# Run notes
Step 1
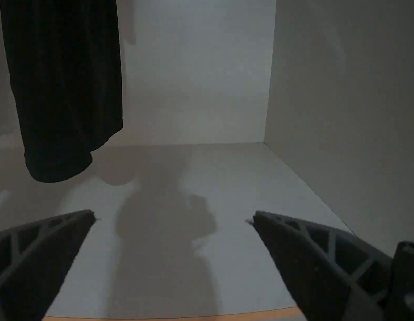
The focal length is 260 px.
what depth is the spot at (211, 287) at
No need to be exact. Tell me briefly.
Maybe 320 millimetres.

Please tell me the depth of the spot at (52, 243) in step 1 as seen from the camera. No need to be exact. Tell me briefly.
Roughly 77 millimetres.

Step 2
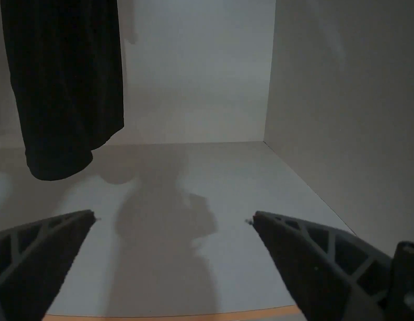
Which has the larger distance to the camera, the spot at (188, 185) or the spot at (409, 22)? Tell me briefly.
The spot at (188, 185) is further.

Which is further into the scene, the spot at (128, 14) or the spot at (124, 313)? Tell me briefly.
That would be the spot at (128, 14).

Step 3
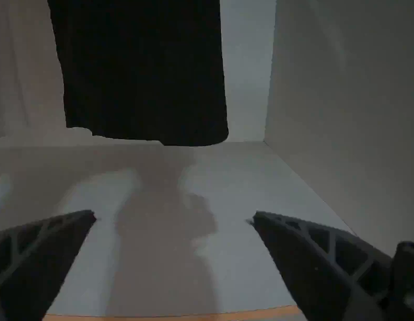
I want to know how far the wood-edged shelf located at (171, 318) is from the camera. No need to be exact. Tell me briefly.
Its depth is about 277 millimetres.

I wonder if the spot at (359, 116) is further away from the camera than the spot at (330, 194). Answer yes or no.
No

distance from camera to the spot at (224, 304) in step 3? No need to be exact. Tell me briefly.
Approximately 296 millimetres.

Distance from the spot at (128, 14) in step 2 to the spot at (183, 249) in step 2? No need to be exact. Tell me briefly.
I get 552 millimetres.

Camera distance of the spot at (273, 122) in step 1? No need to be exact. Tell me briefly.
Roughly 707 millimetres.

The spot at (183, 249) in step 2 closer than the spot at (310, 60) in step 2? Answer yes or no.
Yes

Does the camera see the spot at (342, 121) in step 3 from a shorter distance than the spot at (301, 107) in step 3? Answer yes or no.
Yes

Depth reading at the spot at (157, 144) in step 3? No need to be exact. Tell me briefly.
Roughly 746 millimetres.

